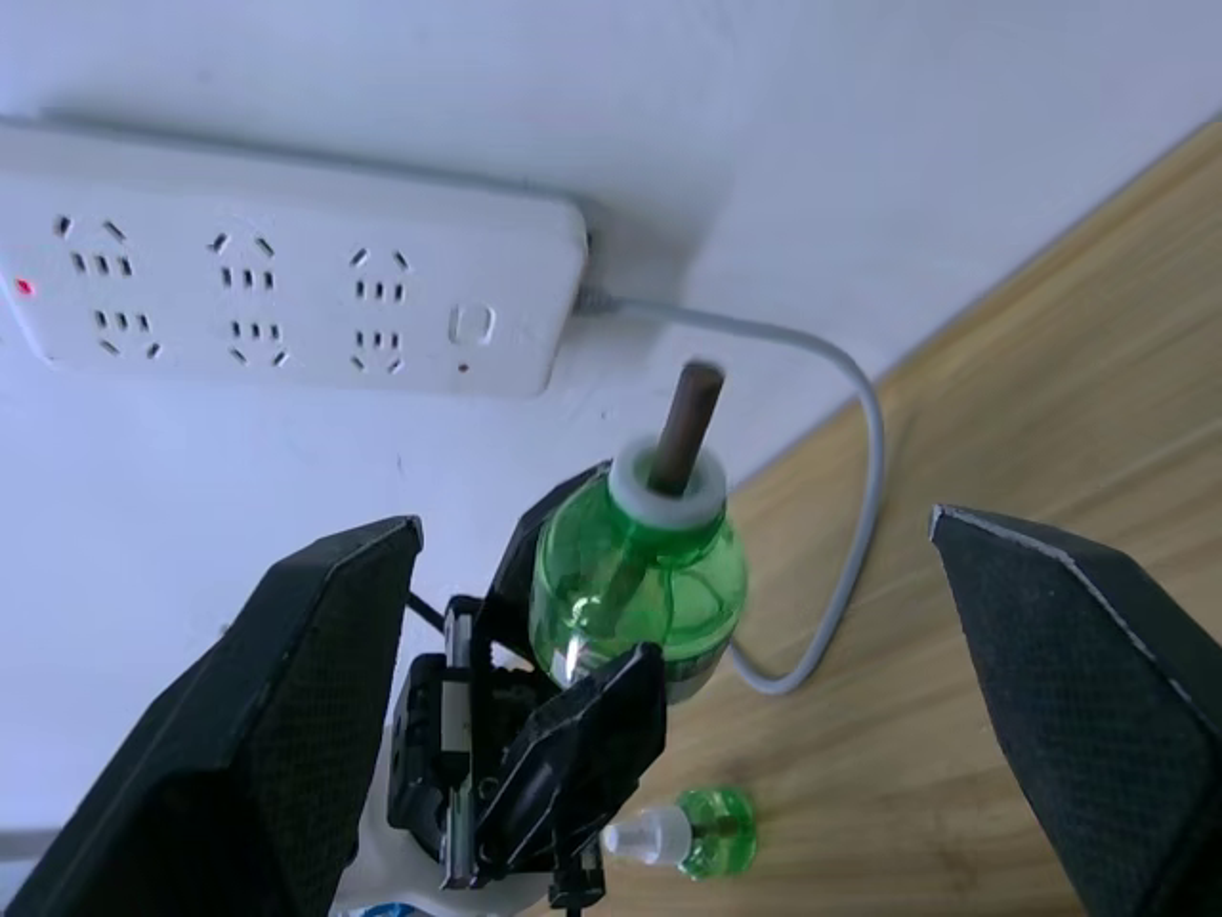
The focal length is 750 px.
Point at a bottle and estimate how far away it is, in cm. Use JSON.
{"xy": [701, 835], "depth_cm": 39.1}
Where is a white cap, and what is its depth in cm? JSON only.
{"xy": [655, 835], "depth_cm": 38.1}
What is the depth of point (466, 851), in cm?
16.9
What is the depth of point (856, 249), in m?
0.32
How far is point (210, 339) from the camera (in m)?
0.27
